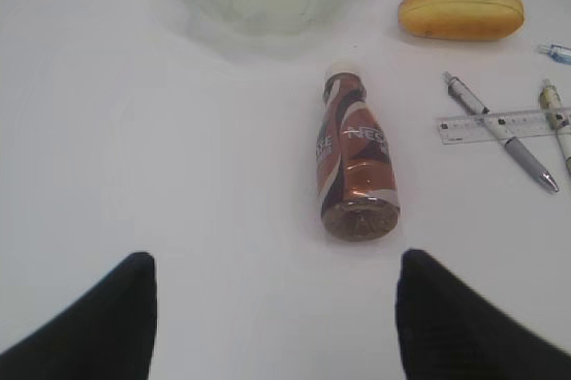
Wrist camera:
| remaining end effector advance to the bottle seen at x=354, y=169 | 232 millimetres |
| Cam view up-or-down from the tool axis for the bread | up |
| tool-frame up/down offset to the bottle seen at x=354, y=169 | down: 67 millimetres |
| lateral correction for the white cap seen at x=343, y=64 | right: 64 millimetres |
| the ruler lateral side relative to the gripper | right |
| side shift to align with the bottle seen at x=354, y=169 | right: 59 millimetres |
